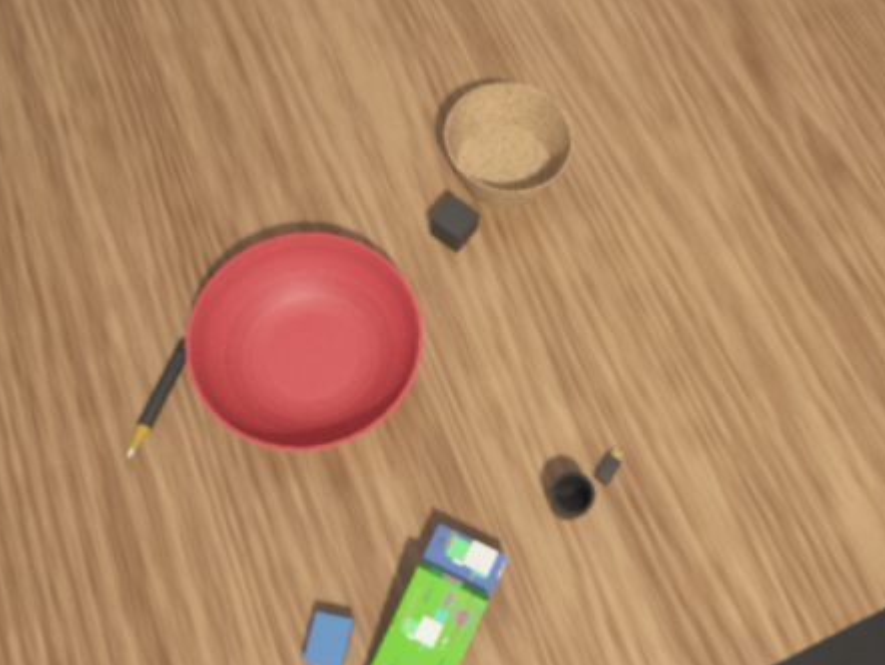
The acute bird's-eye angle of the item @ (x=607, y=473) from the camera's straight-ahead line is 29 degrees.
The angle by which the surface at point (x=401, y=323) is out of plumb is 35 degrees.
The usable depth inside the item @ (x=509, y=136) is 4.5 cm.
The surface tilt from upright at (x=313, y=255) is 32 degrees.
